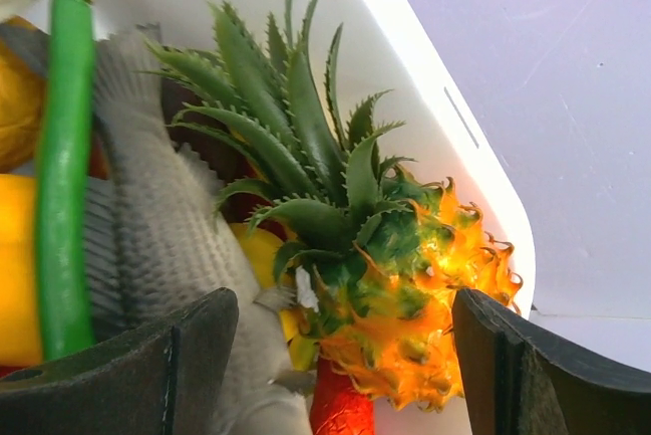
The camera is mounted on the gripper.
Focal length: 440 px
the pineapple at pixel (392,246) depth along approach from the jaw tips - 2.1 centimeters.
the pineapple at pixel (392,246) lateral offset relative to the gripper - Right: 1.8 centimeters.
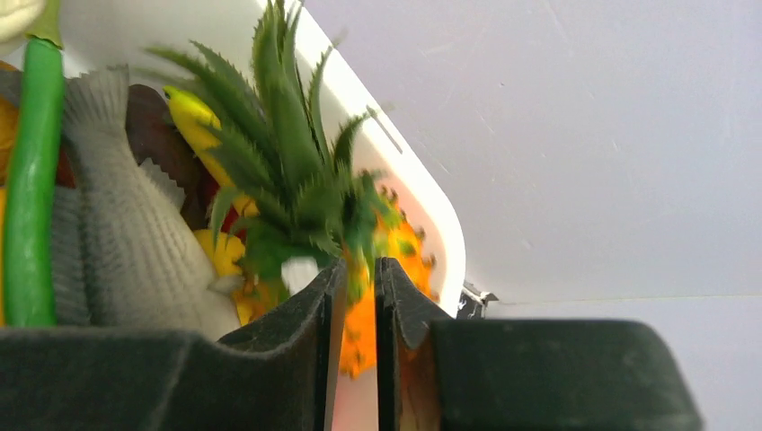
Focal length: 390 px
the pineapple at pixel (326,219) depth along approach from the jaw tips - 2.3 centimeters.
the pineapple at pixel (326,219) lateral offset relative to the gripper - Left: 1.4 centimeters.
